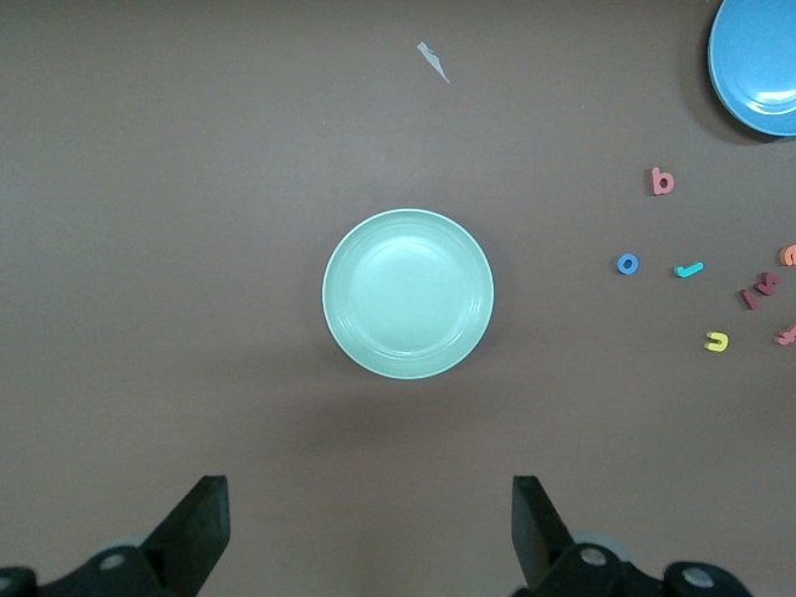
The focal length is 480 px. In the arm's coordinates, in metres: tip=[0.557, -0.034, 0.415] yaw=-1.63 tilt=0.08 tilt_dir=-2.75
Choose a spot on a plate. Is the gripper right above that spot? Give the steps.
Plate: at (407, 280)
Spot straight below the gripper: (381, 301)
Offset right in the image ≈ 0.032 m
Offset up in the image ≈ 0.024 m
Image right, in the arm's axes = (cos(yaw), sin(yaw)) = (cos(-1.63), sin(-1.63)) = (-0.059, -0.998)
Image up, in the arm's axes = (-sin(yaw), cos(yaw)) = (0.998, -0.059)
Move = offset right * image right + offset up * image up = 0.032 * (-0.059, -0.998) + 0.024 * (0.998, -0.059) = (0.022, -0.033) m
Target = tip + move = (0.557, -0.034) + (0.022, -0.033) = (0.579, -0.067) m
Length of the move = sqrt(0.022^2 + (-0.033)^2) = 0.040 m
Lined up (within 0.02 m)? 0.040 >= 0.02, so no
